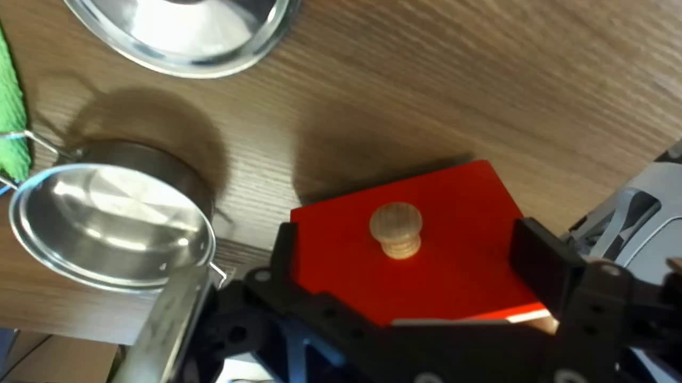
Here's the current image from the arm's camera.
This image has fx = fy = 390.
The depth gap between the spot at pixel (650, 79) and the farther spot at pixel (632, 244) is 0.647 metres.
The depth of the round wooden knob @ (395, 226) is 0.177 metres.
The depth of the spot at pixel (511, 185) exceeds that of the spot at pixel (436, 291) by 0.077 metres.
A straight line from the round wooden knob @ (395, 226) to the spot at pixel (511, 185) would be 0.104 metres long.
From where the picture was taken, the spot at pixel (576, 71) is about 0.192 metres away.
Measured from the camera, the spot at pixel (145, 354) is 0.083 metres away.
The vector from the spot at pixel (145, 354) to the spot at pixel (632, 244) has a length of 1.017 metres.
